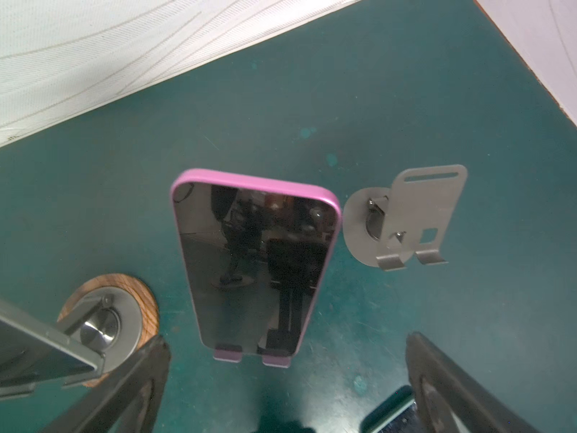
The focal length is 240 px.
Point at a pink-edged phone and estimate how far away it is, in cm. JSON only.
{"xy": [258, 229], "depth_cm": 10.6}
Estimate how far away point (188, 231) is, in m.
0.108
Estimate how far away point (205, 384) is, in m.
0.235
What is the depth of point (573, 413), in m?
0.233
